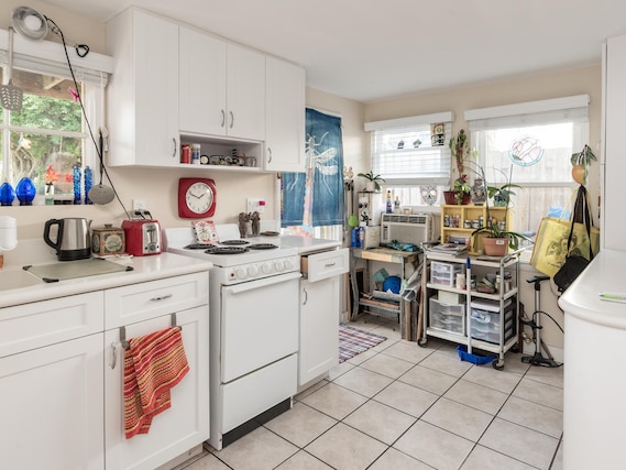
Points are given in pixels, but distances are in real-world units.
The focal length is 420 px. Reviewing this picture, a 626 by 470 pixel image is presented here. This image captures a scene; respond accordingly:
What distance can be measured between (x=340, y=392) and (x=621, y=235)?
2.09m

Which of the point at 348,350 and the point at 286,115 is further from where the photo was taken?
the point at 348,350

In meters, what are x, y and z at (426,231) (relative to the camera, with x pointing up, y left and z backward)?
(0.03, -1.10, -4.05)

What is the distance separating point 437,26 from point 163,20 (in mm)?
1593

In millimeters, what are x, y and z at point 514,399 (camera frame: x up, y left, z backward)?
(-1093, -1341, -2786)

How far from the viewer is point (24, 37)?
204cm

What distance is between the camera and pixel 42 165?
88.7 inches

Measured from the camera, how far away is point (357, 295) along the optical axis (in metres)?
4.36

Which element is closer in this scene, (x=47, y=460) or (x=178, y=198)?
(x=47, y=460)

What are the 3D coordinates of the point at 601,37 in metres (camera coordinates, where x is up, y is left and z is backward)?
(1.26, -1.84, -2.67)

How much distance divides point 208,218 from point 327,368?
1.36 m

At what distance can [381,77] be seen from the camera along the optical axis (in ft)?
11.7

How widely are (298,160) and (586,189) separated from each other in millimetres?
2264

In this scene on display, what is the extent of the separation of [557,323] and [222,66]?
3.23m

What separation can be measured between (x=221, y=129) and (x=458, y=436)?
2.29 m

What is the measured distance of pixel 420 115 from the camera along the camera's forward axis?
413 centimetres

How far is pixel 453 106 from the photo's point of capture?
12.9 ft

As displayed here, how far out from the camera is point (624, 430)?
1132mm

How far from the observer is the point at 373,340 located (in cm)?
385

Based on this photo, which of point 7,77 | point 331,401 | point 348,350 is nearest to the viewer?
point 7,77

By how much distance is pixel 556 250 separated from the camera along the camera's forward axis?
10.3ft

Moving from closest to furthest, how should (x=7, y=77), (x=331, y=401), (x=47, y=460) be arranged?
(x=47, y=460) < (x=7, y=77) < (x=331, y=401)

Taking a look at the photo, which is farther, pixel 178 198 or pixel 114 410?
pixel 178 198
